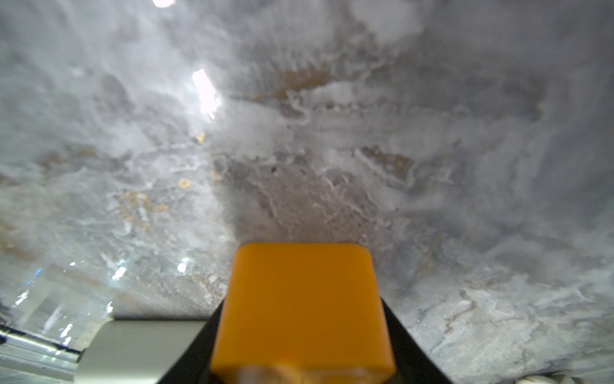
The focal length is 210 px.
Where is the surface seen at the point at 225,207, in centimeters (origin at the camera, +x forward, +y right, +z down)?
(6.0, -2.2, 0.7)

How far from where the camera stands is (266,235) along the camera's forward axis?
6.6 centimetres

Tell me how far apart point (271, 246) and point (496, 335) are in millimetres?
137

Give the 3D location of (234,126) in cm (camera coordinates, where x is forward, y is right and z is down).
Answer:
(4.7, -1.5, -1.1)

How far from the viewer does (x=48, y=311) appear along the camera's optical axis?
0.108 m

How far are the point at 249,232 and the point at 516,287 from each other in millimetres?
104

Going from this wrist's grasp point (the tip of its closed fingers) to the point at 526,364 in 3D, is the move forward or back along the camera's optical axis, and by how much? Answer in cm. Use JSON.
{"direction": "forward", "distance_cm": 5.4}

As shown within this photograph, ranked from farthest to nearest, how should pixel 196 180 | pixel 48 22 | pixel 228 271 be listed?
1. pixel 228 271
2. pixel 196 180
3. pixel 48 22

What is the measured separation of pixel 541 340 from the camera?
0.118 metres

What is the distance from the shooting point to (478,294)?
0.088 metres

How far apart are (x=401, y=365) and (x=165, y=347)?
4.22 inches

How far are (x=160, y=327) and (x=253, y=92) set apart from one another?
126 mm

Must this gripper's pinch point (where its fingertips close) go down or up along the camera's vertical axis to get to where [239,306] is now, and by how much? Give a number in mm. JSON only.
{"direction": "up", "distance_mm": 19}

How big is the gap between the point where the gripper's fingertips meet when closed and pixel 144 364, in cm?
8.0

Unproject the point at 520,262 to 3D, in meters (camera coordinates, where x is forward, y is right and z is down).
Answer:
(0.074, 0.075, 0.026)

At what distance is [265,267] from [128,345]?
100 millimetres

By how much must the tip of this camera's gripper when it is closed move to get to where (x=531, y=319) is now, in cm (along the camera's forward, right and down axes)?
(0.7, 10.9, 1.1)

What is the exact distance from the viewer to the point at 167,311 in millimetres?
103

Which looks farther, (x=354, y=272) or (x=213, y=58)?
(x=354, y=272)

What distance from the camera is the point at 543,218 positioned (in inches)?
2.39

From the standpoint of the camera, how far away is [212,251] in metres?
0.072

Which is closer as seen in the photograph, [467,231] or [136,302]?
[467,231]

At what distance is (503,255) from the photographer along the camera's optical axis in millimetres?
72

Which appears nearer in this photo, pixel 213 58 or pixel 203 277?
pixel 213 58

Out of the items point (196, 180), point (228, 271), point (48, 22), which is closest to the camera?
point (48, 22)

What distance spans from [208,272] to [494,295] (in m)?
0.115

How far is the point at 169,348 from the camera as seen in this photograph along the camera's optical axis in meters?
0.104
